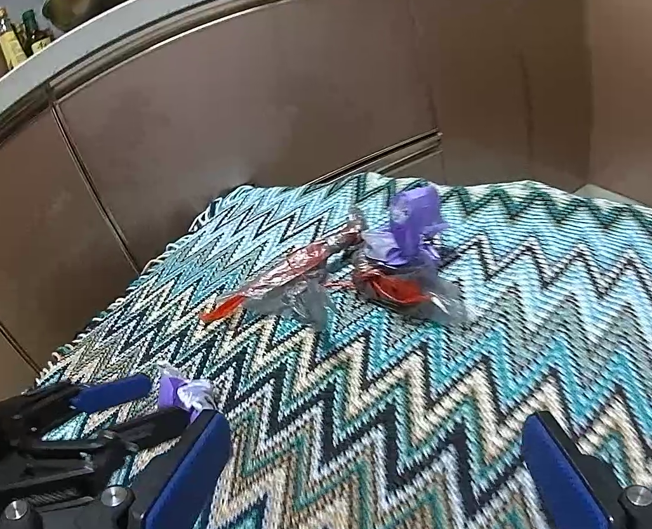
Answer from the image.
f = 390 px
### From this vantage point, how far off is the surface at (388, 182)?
~44 cm

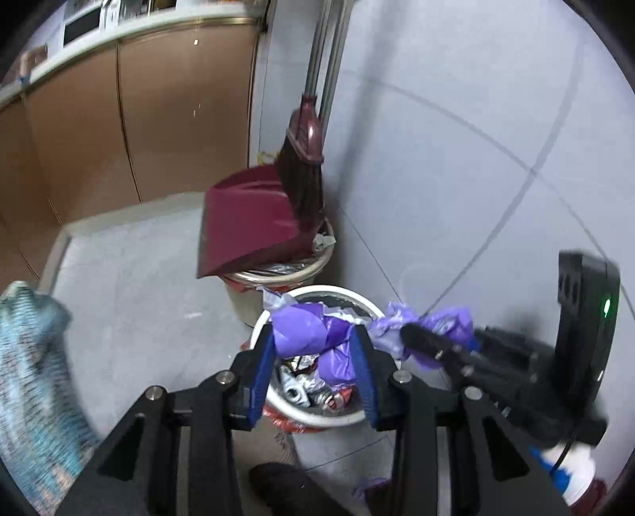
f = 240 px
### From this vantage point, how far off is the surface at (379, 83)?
~33 cm

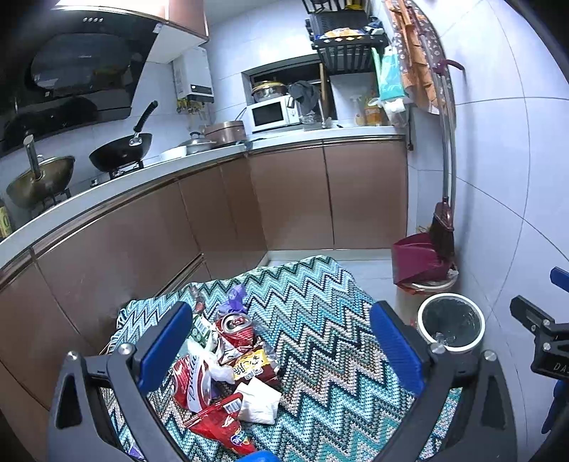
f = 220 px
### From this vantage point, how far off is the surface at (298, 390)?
~26 cm

